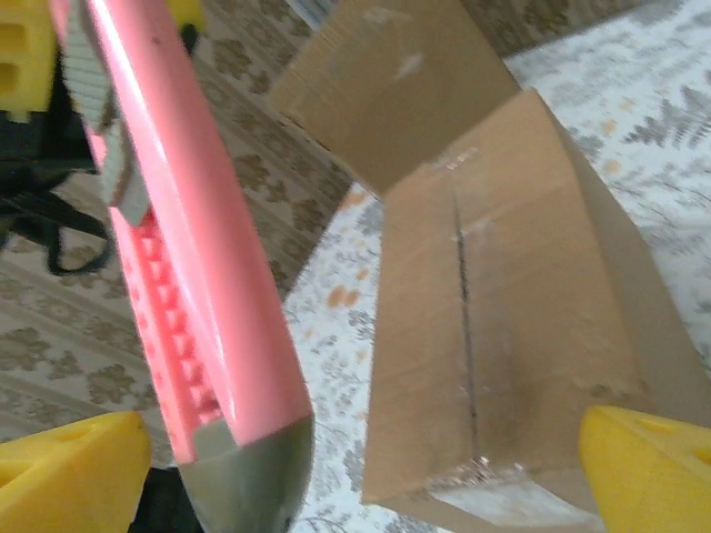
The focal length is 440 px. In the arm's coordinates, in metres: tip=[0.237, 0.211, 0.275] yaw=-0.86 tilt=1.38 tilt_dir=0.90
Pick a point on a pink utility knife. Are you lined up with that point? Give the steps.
Pink utility knife: pixel (228, 380)
Going straight down, the gripper lands at: (364, 431)
Offset right in the picture ≈ 0.014 m (as if seen from straight overhead; perspective puts the point's pixel left of the landing spot)
Offset up in the picture ≈ -0.015 m (as if seen from straight overhead; perspective puts the point's pixel above the landing spot)
Picture right, in the arm's axes = (cos(yaw), sin(yaw)) = (cos(-0.86), sin(-0.86)) = (0.652, -0.758)
Picture up, in the arm's axes = (-sin(yaw), cos(yaw)) = (0.758, 0.652)
Move = offset right * picture right + offset up * picture up = 0.014 * (0.652, -0.758) + (-0.015) * (0.758, 0.652) = (-0.002, -0.020) m
New position = tip + move = (0.237, 0.211) + (-0.002, -0.020) = (0.235, 0.191) m
Length of the move = sqrt((-0.002)^2 + (-0.020)^2) = 0.02010 m
Lined up (within 0.02 m)? 0.02010 >= 0.02, so no
